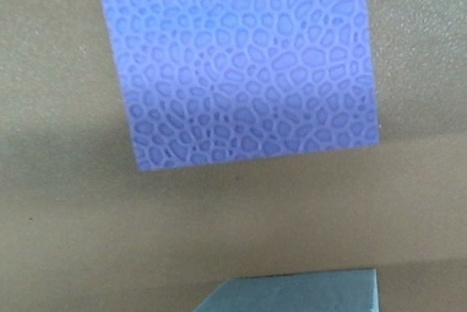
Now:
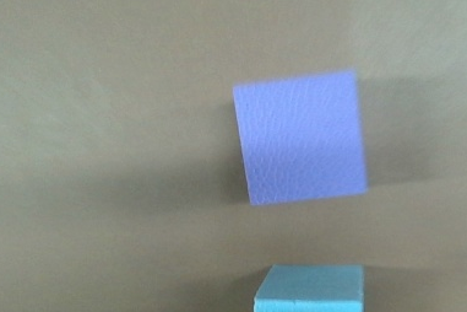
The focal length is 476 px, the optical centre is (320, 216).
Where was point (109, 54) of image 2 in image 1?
out of view
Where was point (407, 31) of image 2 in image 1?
out of view
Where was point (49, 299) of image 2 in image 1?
out of view
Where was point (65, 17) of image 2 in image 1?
out of view
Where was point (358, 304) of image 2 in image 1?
moved
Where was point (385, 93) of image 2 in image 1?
out of view
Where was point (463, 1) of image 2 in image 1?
out of view
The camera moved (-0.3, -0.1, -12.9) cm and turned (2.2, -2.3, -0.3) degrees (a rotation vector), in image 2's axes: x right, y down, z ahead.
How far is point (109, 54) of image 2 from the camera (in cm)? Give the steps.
In image 1: out of view, so can't triangulate
Depth ≈ 29.5 cm
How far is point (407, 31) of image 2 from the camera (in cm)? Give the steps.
In image 1: out of view, so can't triangulate
Depth ≈ 27.8 cm
